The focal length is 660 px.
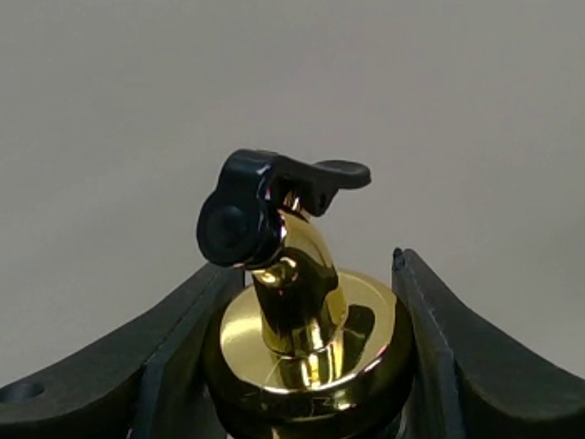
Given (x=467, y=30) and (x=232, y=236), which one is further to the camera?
(x=467, y=30)

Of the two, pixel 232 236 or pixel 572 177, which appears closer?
pixel 232 236

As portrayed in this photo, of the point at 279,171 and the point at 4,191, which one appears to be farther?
the point at 4,191

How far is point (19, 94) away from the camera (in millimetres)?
254

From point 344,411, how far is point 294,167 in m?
0.04

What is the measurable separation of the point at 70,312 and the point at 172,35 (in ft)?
0.43

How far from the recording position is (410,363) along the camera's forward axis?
4.28 inches

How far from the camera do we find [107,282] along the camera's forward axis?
0.989 feet

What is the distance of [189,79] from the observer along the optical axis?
0.878 feet

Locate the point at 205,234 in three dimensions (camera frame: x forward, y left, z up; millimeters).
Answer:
(101, 13, -2)

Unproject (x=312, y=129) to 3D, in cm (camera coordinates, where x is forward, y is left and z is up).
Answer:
(29.1, -0.9, 4.0)

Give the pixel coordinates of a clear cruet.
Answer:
[299,311]

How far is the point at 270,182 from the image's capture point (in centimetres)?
10.1

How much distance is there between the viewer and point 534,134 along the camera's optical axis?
0.32 metres

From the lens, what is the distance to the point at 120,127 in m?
0.27

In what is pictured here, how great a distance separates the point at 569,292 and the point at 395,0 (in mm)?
213

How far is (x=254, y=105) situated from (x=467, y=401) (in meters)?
0.22

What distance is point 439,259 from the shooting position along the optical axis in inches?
13.59
